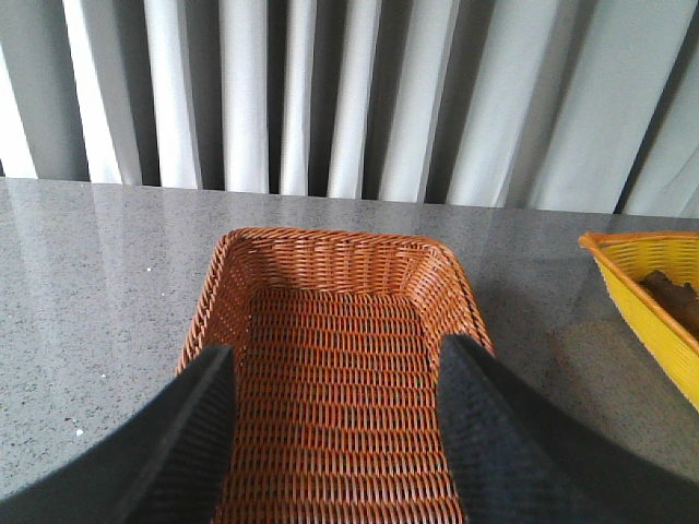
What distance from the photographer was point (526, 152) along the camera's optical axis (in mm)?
754

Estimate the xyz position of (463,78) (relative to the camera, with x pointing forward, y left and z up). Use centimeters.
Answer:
(70.4, -14.9, 20.9)

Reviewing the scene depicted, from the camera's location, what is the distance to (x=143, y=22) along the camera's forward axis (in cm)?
67.7

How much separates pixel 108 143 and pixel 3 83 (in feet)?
0.436

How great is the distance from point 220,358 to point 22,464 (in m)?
0.372

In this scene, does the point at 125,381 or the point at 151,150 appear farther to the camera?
the point at 151,150

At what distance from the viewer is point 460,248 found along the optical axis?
696 millimetres

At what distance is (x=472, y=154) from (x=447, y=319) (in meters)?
0.332

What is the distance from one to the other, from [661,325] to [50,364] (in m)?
0.550

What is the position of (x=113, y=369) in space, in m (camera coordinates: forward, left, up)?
(0.462, 0.203, -0.113)

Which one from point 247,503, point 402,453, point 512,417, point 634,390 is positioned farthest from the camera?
point 634,390

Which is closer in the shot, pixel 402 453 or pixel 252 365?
pixel 402 453

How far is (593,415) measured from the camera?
47.1cm

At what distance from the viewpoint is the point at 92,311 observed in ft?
1.705

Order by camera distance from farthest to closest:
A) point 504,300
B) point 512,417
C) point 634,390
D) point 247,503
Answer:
1. point 504,300
2. point 634,390
3. point 247,503
4. point 512,417

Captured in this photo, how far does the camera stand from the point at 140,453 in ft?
0.239

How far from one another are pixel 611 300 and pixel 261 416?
426 mm

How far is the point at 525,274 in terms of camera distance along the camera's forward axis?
65.6cm

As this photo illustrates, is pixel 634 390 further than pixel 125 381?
Yes

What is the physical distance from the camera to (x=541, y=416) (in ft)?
0.267

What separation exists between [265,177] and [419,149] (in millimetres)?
221

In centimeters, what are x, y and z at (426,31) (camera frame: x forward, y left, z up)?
(65.1, -9.2, 25.0)

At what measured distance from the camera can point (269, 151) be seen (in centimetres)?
74.5
